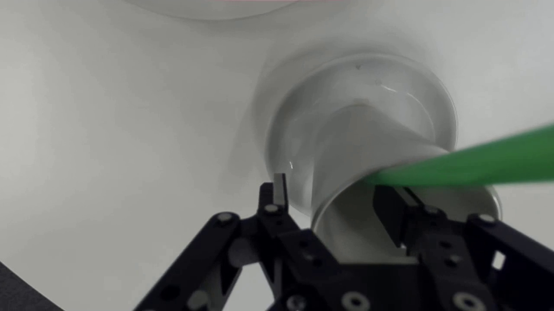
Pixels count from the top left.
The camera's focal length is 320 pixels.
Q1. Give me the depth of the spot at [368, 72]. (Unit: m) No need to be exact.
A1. The depth is 0.24m.

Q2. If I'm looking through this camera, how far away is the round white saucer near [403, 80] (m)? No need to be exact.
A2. 0.24m or so.

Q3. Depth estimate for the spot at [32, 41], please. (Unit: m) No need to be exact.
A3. Close to 0.24m.

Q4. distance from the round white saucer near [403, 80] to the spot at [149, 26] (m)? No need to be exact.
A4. Looks like 0.19m.

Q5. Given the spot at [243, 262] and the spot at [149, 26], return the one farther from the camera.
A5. It's the spot at [149, 26].

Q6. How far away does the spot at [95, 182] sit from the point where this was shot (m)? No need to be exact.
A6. About 0.29m.

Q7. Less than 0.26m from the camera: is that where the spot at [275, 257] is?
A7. Yep

